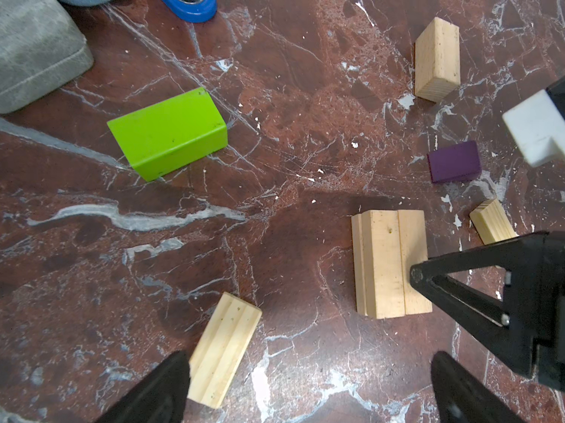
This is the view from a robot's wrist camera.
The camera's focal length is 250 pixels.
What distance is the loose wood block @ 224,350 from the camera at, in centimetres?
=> 16.3 centimetres.
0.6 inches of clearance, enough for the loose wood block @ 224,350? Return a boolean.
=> False
